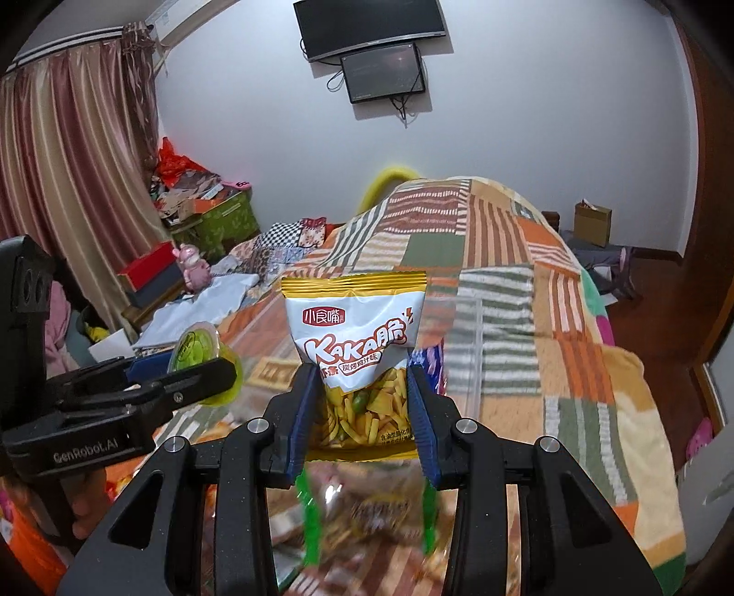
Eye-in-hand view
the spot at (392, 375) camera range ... 0.12 m
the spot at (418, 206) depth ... 0.60 m
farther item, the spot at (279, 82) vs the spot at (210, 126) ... the spot at (210, 126)
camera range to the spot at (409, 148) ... 1.34 m
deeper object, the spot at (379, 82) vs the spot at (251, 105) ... the spot at (251, 105)
